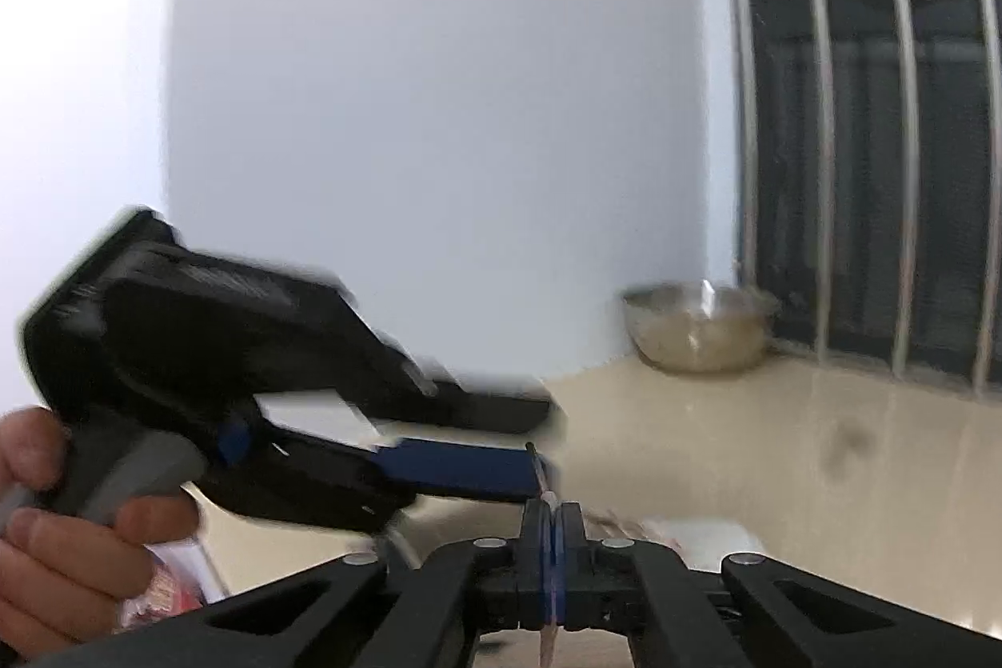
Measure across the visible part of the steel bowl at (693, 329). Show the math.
Actual span: about 19.7 cm
Opposite edges: (628, 331), (768, 323)
Apparent span = sqrt((768 - 628)^2 + (331 - 323)^2) = 140 px
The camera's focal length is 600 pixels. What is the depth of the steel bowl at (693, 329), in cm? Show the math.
Distance from the camera = focal length * actual span / apparent span = 600 * 19.7 / 140 = 84.4 cm
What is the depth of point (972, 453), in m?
0.52
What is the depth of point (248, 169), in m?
0.48
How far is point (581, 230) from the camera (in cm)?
80.4
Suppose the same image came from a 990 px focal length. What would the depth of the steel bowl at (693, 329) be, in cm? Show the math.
Distance from the camera = focal length * actual span / apparent span = 990 * 19.7 / 140 = 139.3 cm
